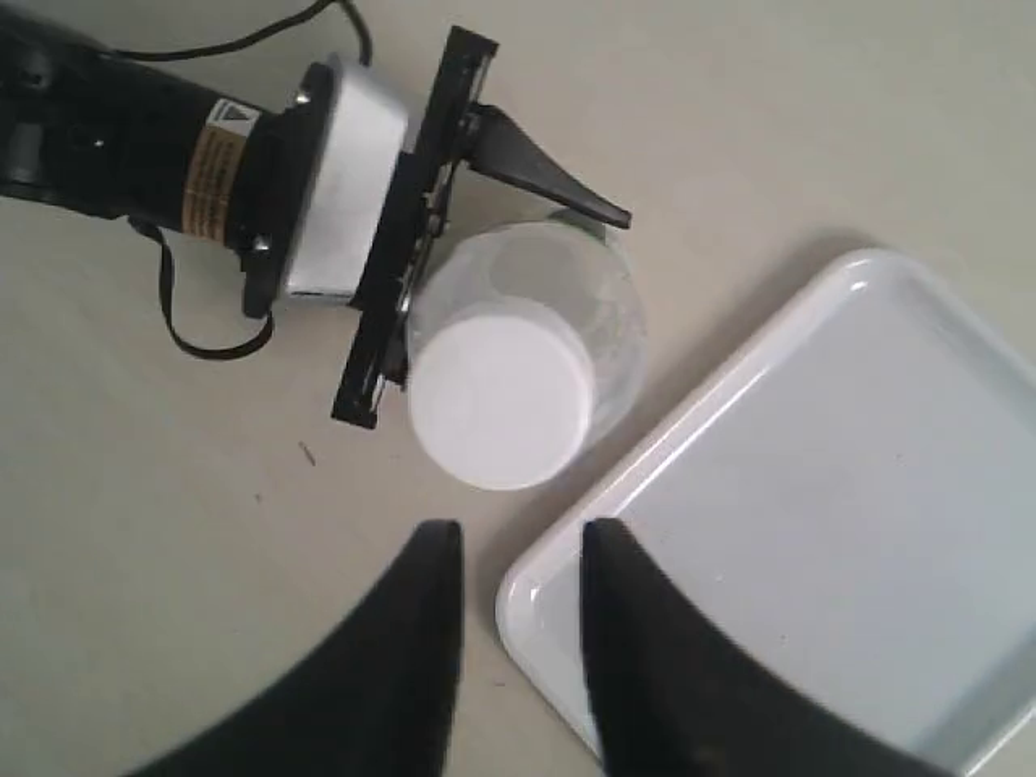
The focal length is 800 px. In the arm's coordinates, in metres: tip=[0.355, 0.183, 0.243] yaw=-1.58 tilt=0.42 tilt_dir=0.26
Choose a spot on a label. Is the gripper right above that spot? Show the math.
Label: at (229, 128)
Spot straight below the gripper: (572, 456)
Gap right in the picture ~ -0.126 m
Gap up in the picture ~ 0.125 m
Picture right, in the arm's axes = (cos(yaw), sin(yaw)) = (cos(-1.58), sin(-1.58)) = (-0.009, -1.000)
Picture up, in the arm's axes = (-sin(yaw), cos(yaw)) = (1.000, -0.009)
Move = gap right * picture right + gap up * picture up = -0.126 * (-0.009, -1.000) + 0.125 * (1.000, -0.009) = (0.126, 0.125) m
New position = tip + move = (0.355, 0.183) + (0.126, 0.125) = (0.481, 0.308) m
Length of the move = sqrt(0.126**2 + 0.125**2) = 0.177 m
Lined up (within 0.02 m)? 0.177 >= 0.02, so no
